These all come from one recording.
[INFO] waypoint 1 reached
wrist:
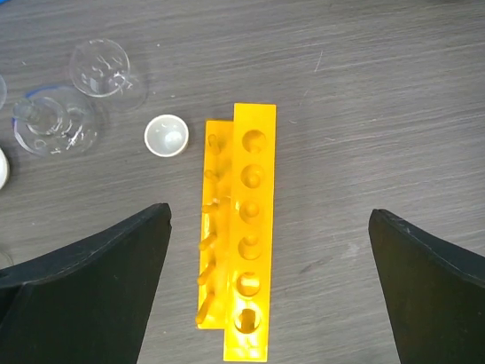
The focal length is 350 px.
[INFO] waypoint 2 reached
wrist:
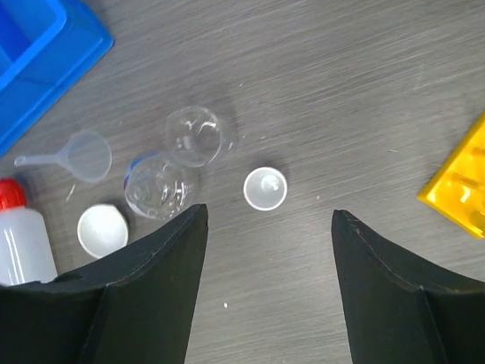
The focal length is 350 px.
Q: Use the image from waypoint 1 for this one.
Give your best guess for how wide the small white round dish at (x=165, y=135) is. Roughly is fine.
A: 0.05 m
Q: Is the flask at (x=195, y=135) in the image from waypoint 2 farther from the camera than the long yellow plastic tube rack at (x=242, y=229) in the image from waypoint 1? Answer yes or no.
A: yes
